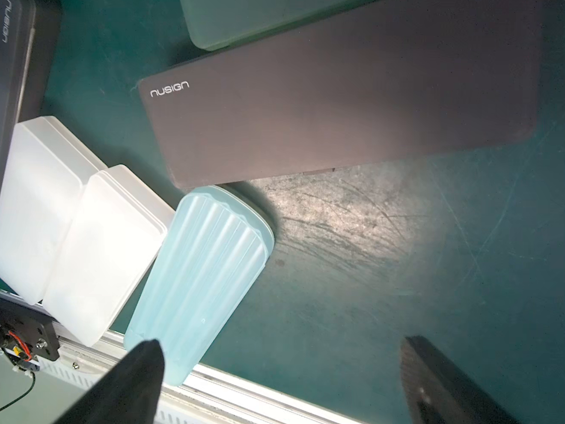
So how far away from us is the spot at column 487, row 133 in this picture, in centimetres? 13.3 cm
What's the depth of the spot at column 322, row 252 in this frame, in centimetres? 21.1 cm
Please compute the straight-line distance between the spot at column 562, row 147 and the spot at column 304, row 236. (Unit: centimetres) 14.8 cm
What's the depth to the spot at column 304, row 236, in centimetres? 20.9 cm
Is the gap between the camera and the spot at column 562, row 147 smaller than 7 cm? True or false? False
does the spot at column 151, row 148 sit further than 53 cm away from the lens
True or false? False
